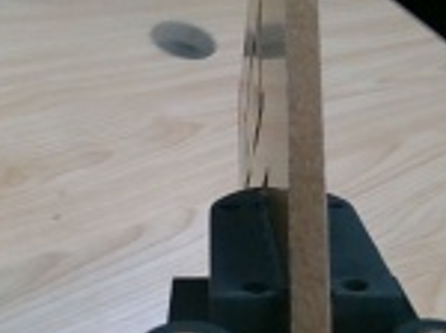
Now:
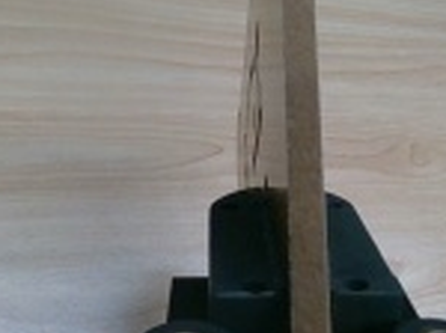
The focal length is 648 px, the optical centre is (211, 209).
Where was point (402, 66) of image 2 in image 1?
[3, 102]
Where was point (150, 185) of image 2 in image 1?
out of view
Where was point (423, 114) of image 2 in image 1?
[22, 139]
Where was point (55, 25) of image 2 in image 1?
out of view
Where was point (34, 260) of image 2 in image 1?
out of view
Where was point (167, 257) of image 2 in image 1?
out of view
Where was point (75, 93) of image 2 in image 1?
out of view
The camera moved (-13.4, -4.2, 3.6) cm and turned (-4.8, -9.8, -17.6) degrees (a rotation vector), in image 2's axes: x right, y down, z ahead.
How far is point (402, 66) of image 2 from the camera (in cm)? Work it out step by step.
Match in image 1: (3, 102)
Lens distortion: small
With the camera's turn undone = (3, 102) rotated by (4.8, 9.8, 17.6) degrees = (164, 10)
Disparity in x = 164 − 402 = -238 px
Pixels from centre = 164 − 211 = -47 px
Depth = (focal length × move right − pixels from centre × move ahead) / disparity = (648 × (-13.4) − (-47) × 3.6) / (-238) = (-8683.2 − (-169.2)) / (-238) = -8514 / (-238) = 35.8 cm
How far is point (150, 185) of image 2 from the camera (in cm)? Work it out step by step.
Match in image 1: out of view, so can't triangulate
Estimated depth ≈ 26.1 cm
